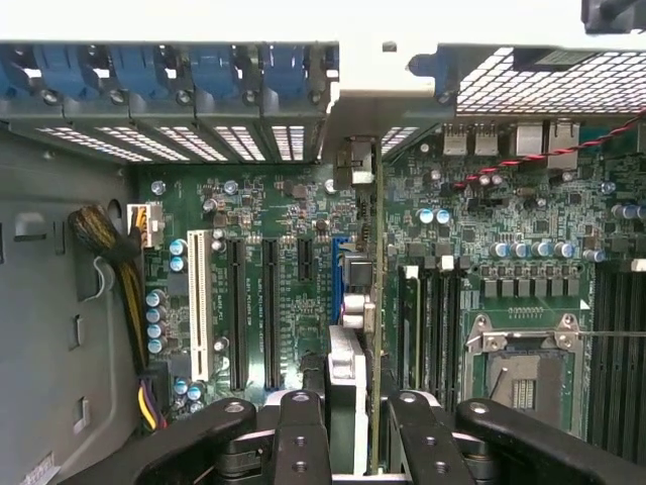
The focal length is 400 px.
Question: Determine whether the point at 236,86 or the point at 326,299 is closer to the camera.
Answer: The point at 236,86

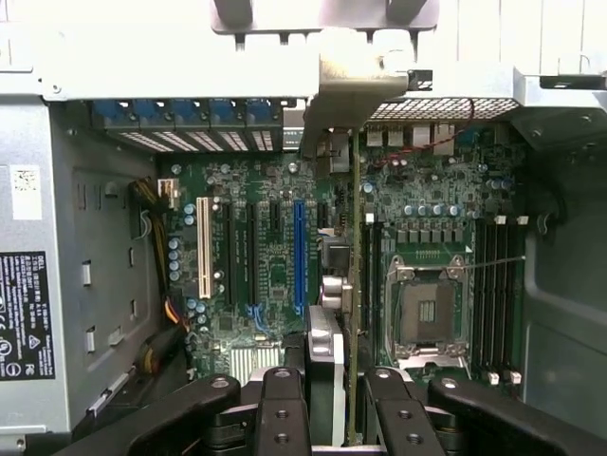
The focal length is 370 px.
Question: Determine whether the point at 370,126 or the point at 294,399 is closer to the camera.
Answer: The point at 294,399

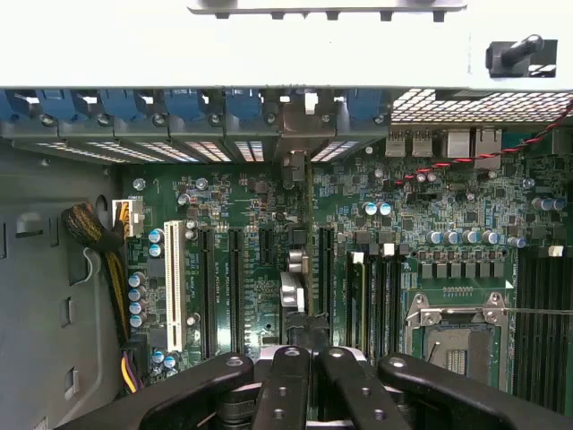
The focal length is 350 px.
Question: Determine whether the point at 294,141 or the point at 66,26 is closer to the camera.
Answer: The point at 66,26

